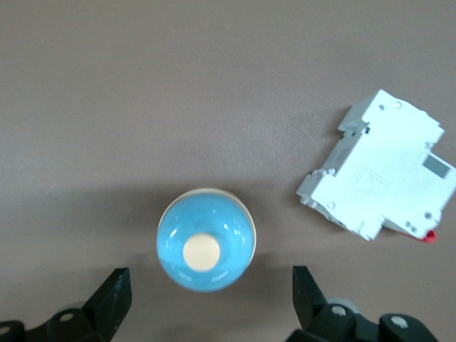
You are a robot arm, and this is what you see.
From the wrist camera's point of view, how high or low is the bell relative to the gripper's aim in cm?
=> up by 2.5 cm
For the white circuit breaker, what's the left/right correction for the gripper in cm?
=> right by 9.3 cm
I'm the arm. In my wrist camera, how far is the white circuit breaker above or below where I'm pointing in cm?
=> up by 5.9 cm
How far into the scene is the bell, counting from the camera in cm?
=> 14.6 cm
